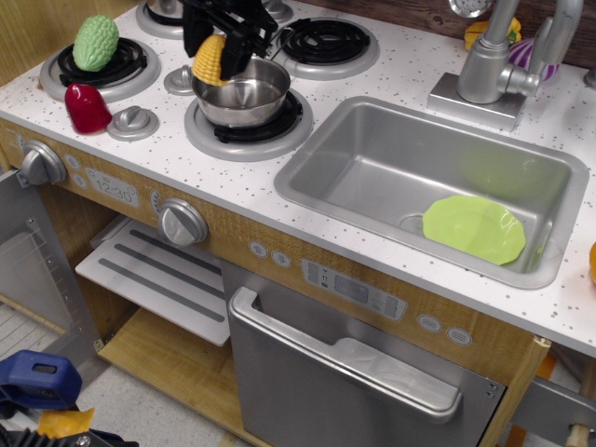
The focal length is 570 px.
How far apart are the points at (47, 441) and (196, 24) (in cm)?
34.9
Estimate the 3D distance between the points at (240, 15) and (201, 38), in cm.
6.6
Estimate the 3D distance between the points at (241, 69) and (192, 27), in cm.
5.6
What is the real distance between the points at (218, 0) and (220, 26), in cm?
2.7
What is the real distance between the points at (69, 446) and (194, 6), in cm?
35.2
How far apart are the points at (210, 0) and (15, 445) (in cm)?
34.7
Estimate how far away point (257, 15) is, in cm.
46.2
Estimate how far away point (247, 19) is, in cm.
45.5
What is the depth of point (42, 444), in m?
0.282
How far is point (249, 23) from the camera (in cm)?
45.6
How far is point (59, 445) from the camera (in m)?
0.282
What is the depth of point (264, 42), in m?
0.466
